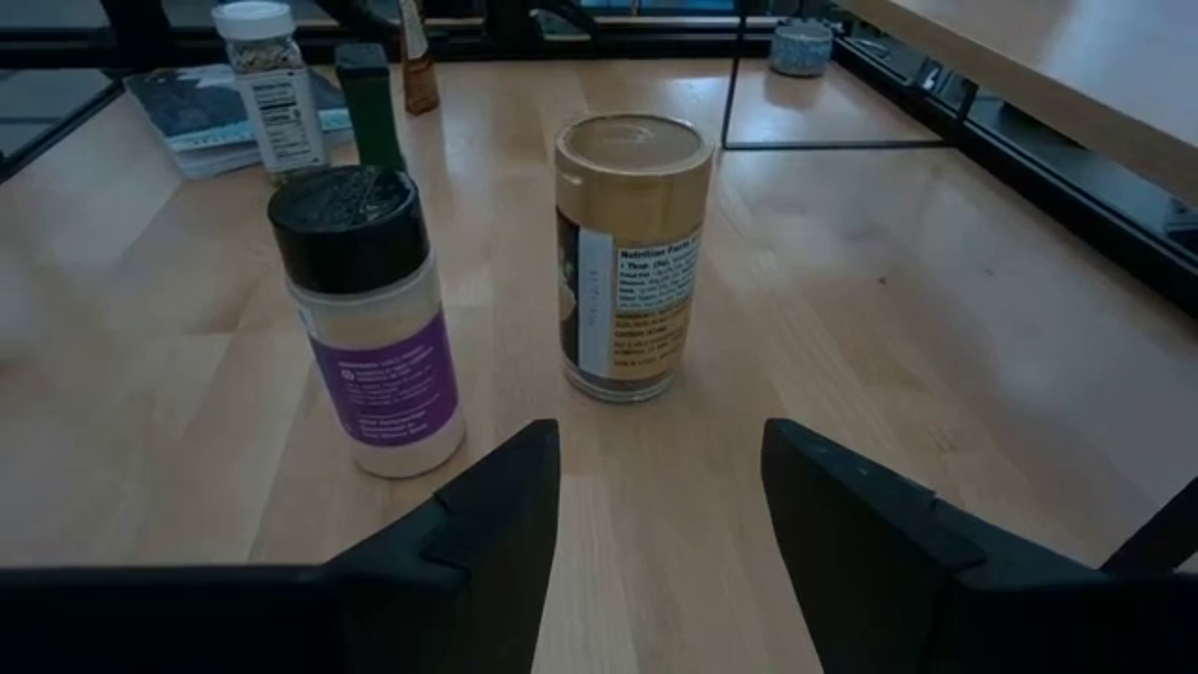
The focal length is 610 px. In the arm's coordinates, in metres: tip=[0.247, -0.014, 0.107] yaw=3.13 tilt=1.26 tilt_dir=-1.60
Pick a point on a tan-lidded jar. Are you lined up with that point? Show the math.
Tan-lidded jar: pixel (633, 158)
Spot straight below the gripper: below the image
Gap right in the image ~ -0.001 m
Gap up in the image ~ 0.142 m
Image right, in the arm's axes = (cos(yaw), sin(yaw)) = (cos(3.13), sin(3.13)) = (-1.000, 0.012)
Image up, in the arm's axes = (-sin(yaw), cos(yaw)) = (-0.012, -1.000)
Move = gap right * image right + gap up * image up = -0.001 * (-1.000, 0.012) + 0.142 * (-0.012, -1.000) = (-0.001, -0.142) m
Goal = tip + move = (0.247, -0.014) + (-0.001, -0.142) = (0.246, -0.156) m
Length of the move = sqrt((-0.001)**2 + (-0.142)**2) = 0.142 m
Lined up (within 0.02 m)? 0.142 >= 0.02, so no
